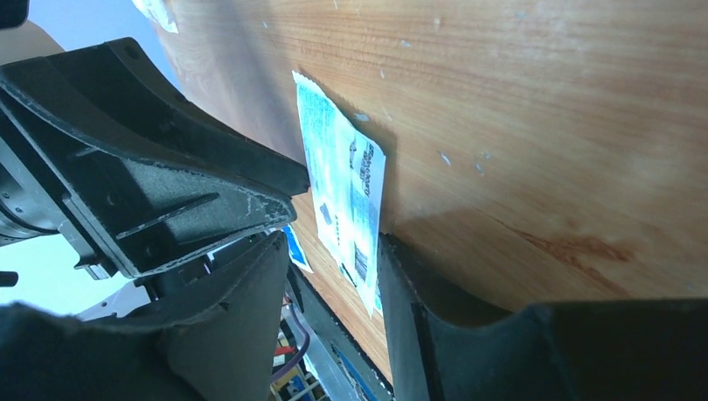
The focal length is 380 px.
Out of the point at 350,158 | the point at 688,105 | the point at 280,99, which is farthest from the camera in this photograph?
the point at 280,99

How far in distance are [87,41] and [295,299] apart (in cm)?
48.3

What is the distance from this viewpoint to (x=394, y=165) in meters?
0.118

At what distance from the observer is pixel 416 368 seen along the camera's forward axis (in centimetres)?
6.7

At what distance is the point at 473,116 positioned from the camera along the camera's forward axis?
80 millimetres

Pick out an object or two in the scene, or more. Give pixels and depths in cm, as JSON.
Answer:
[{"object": "sachet", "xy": [345, 175], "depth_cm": 14.4}]

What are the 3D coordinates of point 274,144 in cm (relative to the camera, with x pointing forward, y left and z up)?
(23.3, 5.0, 3.5)

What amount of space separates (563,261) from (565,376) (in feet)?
0.176

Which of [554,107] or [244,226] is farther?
[244,226]

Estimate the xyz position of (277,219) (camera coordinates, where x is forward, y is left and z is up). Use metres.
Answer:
(0.173, 0.035, -0.009)

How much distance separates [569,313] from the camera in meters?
0.033

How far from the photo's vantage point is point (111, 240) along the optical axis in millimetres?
164

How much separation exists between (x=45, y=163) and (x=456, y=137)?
0.558 feet

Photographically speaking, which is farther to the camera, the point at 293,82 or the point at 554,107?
the point at 293,82

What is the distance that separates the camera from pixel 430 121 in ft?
0.304

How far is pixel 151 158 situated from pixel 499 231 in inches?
5.35

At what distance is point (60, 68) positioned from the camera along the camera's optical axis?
155 mm

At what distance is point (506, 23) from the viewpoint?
6.3 centimetres
